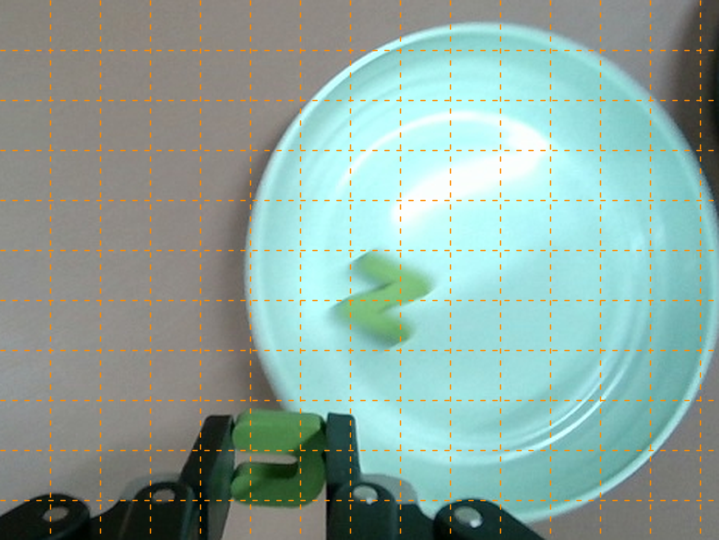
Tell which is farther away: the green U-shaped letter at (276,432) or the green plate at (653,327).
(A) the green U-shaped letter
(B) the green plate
(B)
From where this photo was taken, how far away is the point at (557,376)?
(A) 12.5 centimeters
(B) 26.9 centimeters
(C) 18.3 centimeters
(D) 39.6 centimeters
(B)
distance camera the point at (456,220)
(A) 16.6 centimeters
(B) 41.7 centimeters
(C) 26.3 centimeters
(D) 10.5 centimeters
(C)
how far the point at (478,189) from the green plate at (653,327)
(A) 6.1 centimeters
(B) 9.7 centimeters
(B)
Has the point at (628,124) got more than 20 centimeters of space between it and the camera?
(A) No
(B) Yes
(B)
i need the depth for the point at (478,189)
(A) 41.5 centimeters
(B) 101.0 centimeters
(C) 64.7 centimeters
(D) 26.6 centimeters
(D)
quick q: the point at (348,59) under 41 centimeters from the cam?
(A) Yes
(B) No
(A)
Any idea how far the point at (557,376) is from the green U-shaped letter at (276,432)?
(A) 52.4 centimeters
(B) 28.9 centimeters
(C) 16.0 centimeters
(C)
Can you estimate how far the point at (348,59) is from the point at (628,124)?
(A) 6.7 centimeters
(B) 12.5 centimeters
(B)
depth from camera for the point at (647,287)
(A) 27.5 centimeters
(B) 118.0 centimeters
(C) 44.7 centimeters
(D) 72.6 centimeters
(A)
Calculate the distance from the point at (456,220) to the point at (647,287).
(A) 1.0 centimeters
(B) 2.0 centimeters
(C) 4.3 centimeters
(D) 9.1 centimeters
(D)
